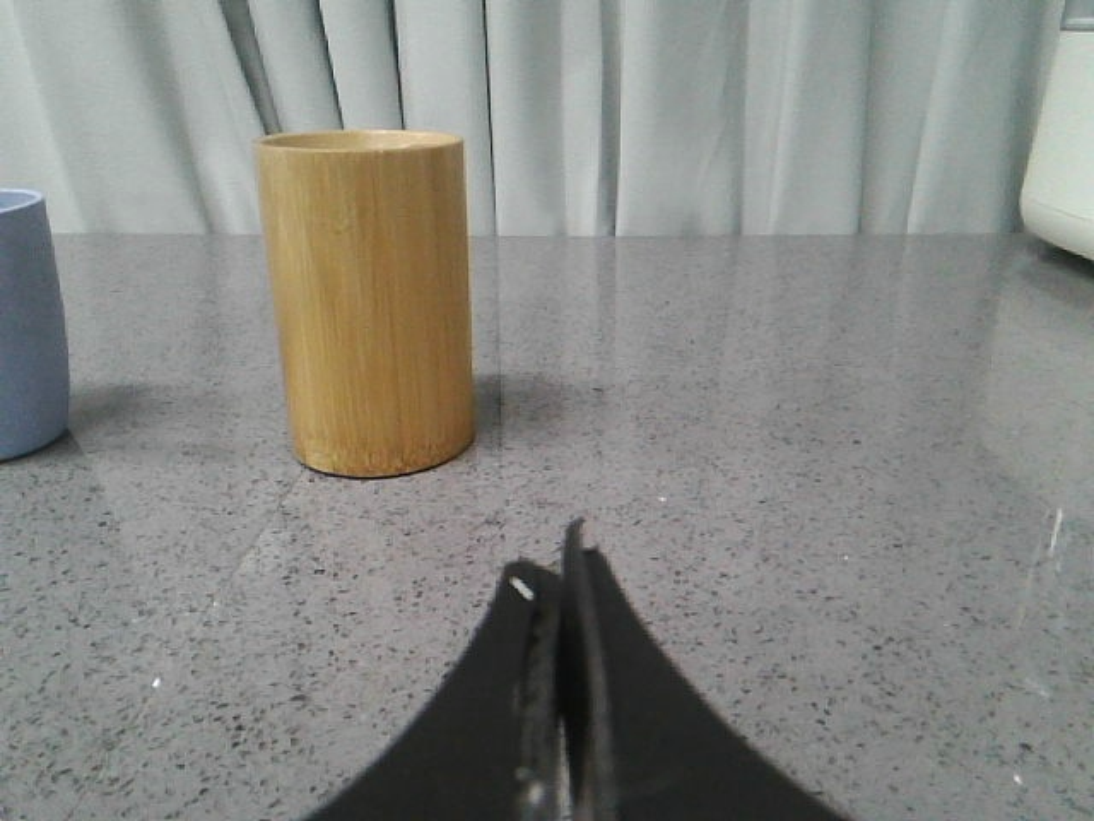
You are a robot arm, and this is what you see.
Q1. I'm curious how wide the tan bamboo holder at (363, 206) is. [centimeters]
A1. 7.5 cm

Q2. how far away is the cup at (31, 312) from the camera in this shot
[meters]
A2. 0.351 m

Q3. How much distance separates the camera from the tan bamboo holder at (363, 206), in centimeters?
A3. 30.4 cm

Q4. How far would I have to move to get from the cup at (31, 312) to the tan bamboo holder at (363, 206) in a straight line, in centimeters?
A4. 15.8 cm

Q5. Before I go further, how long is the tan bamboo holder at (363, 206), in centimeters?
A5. 14.9 cm

